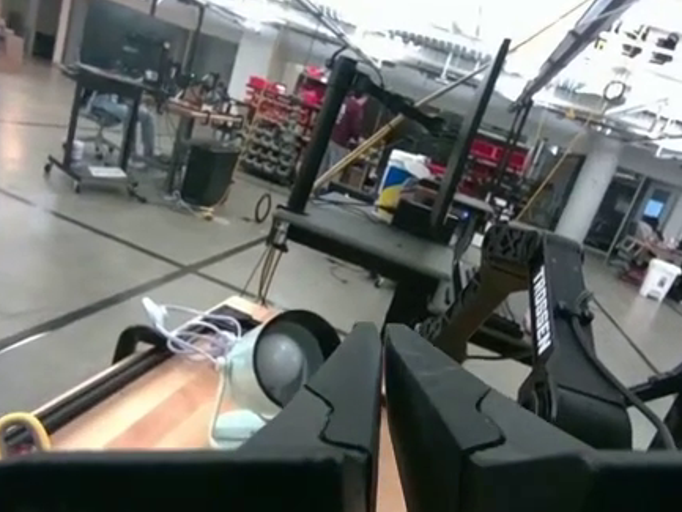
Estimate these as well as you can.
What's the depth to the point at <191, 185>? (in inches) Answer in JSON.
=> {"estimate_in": 150.1}
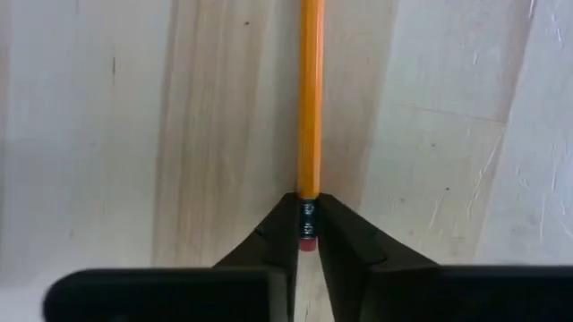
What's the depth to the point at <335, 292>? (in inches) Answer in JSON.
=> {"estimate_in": 3.3}
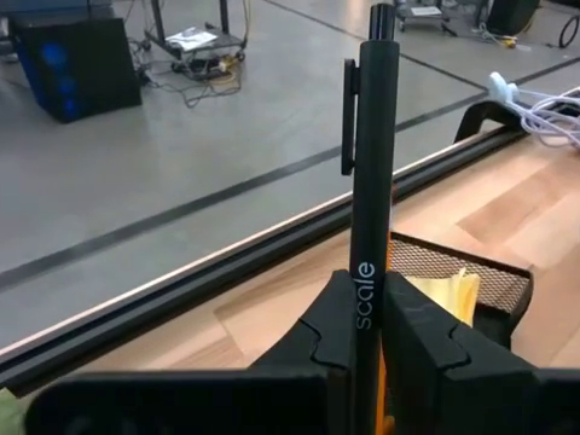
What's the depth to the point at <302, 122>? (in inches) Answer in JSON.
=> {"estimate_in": 81.3}
